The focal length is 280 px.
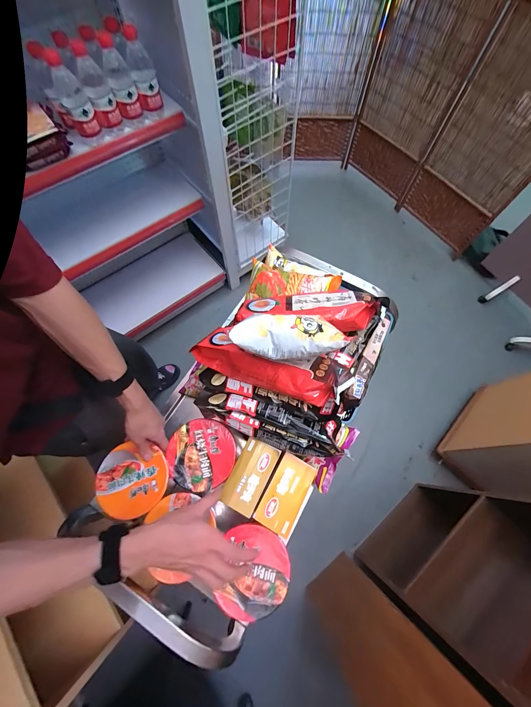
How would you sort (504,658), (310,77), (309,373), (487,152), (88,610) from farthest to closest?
(310,77) > (487,152) > (88,610) > (504,658) > (309,373)

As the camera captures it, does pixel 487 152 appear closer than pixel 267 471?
No

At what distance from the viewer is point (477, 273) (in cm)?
149.1

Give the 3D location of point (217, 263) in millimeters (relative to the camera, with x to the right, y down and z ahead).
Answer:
(-255, -477, 1461)

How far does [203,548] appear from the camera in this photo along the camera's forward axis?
1.228ft

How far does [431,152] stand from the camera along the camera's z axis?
133.3 centimetres

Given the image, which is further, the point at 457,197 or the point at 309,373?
the point at 457,197

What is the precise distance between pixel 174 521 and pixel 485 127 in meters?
1.720

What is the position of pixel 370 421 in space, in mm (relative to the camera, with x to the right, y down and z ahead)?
(506, 328, 1326)

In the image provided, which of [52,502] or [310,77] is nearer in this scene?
[52,502]

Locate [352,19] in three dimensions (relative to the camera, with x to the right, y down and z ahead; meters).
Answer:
(0.393, -1.502, 1.239)

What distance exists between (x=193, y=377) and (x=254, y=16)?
961 mm

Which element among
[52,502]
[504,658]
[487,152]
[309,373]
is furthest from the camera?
[487,152]

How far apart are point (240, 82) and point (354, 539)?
5.869ft

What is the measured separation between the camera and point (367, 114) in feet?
5.017

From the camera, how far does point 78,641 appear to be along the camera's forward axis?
69.0cm

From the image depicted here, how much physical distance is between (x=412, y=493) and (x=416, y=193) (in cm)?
147.8

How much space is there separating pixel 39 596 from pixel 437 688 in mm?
645

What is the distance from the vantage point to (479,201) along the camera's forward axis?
4.295 ft

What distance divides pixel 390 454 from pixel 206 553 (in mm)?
1070

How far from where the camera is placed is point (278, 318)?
1.325 ft

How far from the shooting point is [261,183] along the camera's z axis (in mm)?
1205

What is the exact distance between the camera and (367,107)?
152.4cm
